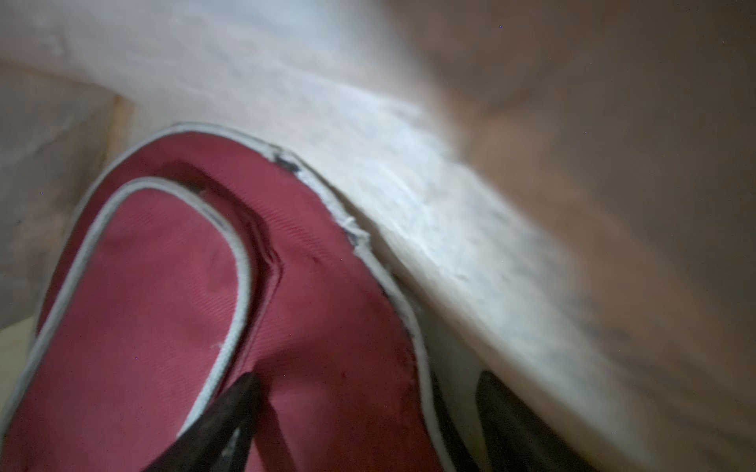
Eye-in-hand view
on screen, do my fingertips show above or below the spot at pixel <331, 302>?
below

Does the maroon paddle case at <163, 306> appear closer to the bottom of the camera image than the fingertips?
no

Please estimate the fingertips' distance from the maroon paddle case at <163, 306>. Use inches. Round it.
3

